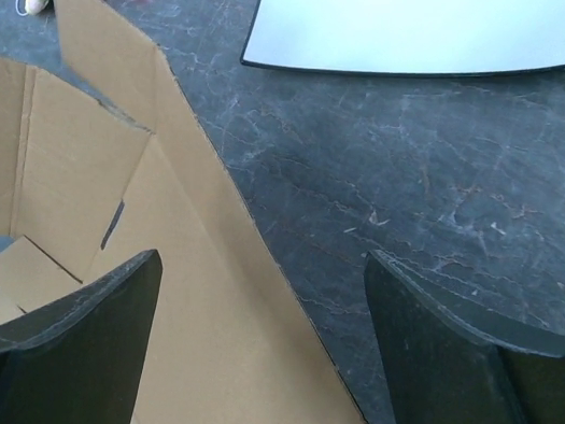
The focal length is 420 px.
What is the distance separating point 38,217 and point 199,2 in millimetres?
226

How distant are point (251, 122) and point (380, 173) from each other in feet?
0.35

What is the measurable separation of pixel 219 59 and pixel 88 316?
0.29m

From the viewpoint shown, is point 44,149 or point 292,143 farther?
point 292,143

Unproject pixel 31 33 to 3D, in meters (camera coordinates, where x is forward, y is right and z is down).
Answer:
(0.422, -0.262, -0.186)

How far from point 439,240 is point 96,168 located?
0.688ft

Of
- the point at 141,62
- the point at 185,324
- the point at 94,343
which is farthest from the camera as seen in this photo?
the point at 185,324

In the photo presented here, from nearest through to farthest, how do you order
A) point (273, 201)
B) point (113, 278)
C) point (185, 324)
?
point (113, 278), point (185, 324), point (273, 201)

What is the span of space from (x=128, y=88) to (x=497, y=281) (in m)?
0.23

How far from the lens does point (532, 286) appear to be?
0.25 m

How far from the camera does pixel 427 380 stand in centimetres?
9.5

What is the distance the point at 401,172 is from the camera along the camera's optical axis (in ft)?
0.93

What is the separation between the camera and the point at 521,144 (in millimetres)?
264

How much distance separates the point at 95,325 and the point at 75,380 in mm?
13

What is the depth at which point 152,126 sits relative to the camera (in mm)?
196

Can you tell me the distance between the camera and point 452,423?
8.3cm

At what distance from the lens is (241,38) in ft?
1.12

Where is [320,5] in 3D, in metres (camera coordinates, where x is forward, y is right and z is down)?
(0.307, 0.028, -0.152)

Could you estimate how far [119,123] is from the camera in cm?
20.4

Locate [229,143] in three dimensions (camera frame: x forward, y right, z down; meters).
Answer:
(0.325, -0.041, -0.053)

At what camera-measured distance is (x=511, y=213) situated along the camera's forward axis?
0.26m

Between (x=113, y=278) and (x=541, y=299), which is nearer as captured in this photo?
(x=113, y=278)

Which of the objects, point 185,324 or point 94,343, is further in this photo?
point 185,324
